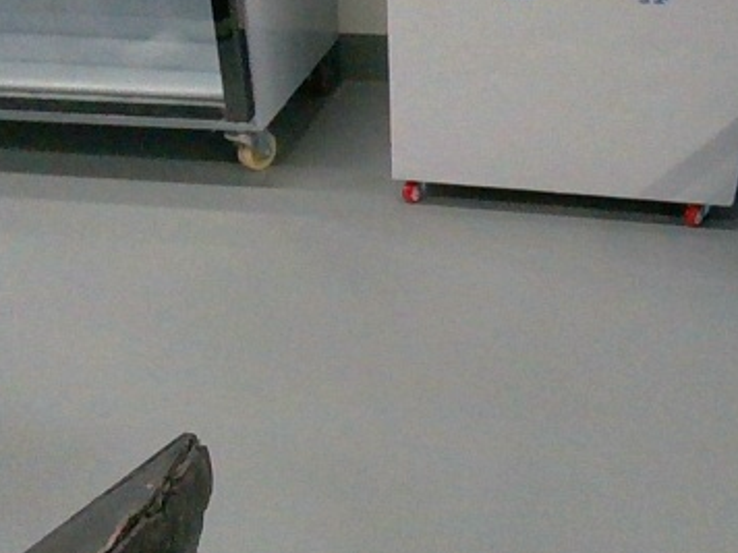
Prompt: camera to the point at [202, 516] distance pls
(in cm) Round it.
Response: The depth is 10 cm.

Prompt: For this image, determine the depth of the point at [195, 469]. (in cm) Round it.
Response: The point at [195, 469] sits about 10 cm away.

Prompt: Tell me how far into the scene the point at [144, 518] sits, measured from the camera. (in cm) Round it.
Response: I'd say 8 cm.

